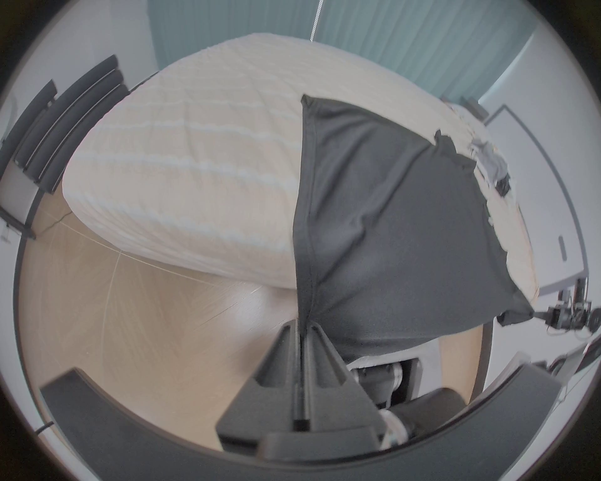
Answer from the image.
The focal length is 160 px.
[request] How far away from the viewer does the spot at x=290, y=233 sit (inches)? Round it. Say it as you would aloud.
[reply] Seven inches.
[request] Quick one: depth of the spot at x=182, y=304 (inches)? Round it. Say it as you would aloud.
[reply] Nineteen inches.
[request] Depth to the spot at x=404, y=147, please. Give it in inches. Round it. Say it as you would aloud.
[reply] Eleven inches.
